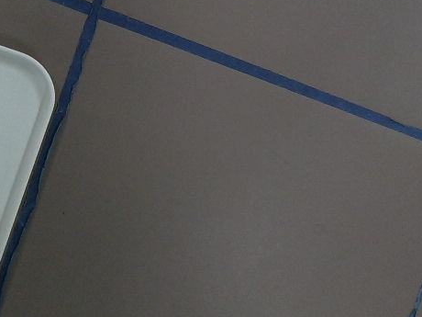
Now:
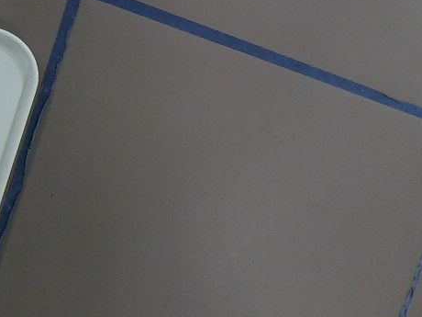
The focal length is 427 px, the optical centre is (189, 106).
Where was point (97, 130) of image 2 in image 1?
[110, 150]
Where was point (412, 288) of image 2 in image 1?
[415, 309]
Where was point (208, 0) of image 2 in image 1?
[220, 25]
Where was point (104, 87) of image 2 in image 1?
[117, 108]
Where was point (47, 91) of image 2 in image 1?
[62, 112]
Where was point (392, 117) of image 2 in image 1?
[397, 140]
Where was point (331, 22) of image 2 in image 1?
[339, 48]
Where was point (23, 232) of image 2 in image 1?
[35, 248]
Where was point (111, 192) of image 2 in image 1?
[121, 211]
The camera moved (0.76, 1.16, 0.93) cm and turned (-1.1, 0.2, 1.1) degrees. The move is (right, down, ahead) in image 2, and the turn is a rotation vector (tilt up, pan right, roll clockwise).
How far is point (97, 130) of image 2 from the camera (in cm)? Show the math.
Match in image 1: (110, 150)
Lens distortion: small
Corrected for the turn = (110, 150) rotated by (1.1, -0.2, -1.1) degrees = (109, 143)
Parallax in y = 143 - 130 = 13 px
Pixels from centre = 143 - 106 = 37 px
Depth = (focal length · move down - pixels from centre · move ahead) / parallax = (427 · 1.16 - 37 · 0.93) / 13 = (495.32 - 34.41) / 13 = 460.91 / 13 = 35.5 cm
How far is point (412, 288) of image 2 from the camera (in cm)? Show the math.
Match in image 1: (415, 309)
Lens distortion: small
Corrected for the turn = (415, 309) rotated by (1.1, -0.2, -1.1) degrees = (415, 294)
Parallax in y = 294 - 288 = 6 px, too small to triangulate
Estimated depth ≈ 43.8 cm
